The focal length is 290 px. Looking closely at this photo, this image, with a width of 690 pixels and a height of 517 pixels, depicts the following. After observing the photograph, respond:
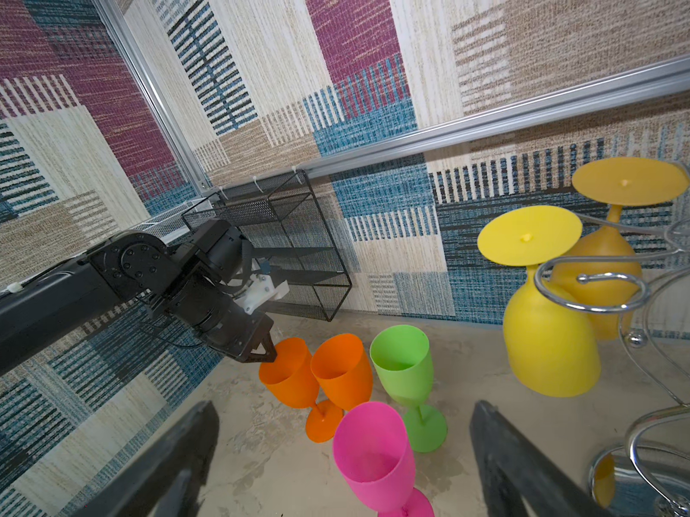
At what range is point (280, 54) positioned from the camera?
21.06 inches

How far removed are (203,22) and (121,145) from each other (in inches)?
13.37

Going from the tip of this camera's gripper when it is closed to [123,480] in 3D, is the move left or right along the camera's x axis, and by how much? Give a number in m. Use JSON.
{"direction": "left", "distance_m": 0.049}

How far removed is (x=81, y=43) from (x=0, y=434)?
756 mm

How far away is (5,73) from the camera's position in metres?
0.539

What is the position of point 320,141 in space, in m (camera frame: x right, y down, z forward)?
(-0.051, -0.226, 0.601)

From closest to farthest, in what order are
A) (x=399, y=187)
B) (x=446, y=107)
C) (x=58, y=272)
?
1. (x=58, y=272)
2. (x=446, y=107)
3. (x=399, y=187)

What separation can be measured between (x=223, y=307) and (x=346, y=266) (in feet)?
1.342

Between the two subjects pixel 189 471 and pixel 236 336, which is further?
pixel 236 336

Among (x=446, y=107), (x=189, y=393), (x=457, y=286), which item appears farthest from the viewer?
(x=189, y=393)

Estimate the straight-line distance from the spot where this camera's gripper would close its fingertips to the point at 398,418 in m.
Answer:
0.266

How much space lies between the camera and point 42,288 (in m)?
0.271

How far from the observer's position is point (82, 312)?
0.949 feet

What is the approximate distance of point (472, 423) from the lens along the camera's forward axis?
0.097 meters

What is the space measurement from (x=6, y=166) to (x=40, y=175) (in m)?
0.045

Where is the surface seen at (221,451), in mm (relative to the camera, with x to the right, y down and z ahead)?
(-243, 355, 573)

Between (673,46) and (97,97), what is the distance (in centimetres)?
99.9

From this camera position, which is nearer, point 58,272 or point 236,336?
point 58,272

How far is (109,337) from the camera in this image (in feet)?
2.202

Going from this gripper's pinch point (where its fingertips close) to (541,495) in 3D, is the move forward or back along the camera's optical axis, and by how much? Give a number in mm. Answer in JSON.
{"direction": "back", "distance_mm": 31}

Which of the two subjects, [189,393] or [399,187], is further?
[189,393]

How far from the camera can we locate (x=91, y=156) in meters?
0.647

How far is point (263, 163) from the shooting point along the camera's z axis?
702mm

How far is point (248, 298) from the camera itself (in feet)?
1.414

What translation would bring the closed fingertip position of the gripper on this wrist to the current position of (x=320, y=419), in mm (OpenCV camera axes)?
(-46, 231, 452)

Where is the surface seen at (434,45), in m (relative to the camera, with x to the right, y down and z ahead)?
(0.132, -0.294, 0.427)

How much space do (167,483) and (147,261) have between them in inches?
11.90
